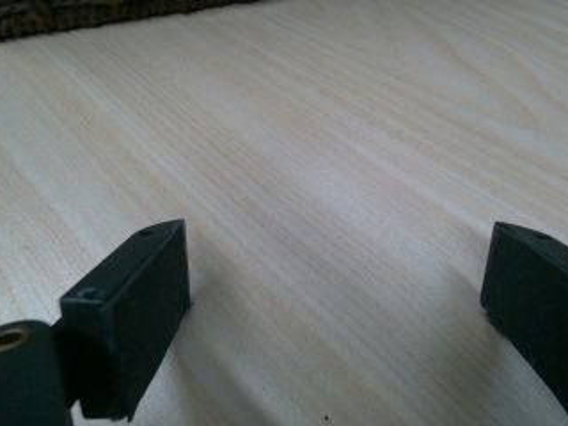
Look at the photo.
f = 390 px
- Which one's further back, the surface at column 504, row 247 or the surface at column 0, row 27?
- The surface at column 0, row 27
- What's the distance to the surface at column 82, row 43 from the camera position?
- 6.2 inches
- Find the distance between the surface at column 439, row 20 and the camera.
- 6.3 inches
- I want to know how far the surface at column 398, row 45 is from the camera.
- 6.0 inches
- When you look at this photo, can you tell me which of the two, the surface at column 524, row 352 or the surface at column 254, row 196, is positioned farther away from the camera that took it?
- The surface at column 254, row 196
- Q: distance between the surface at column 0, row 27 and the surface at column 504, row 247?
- 7.6 inches
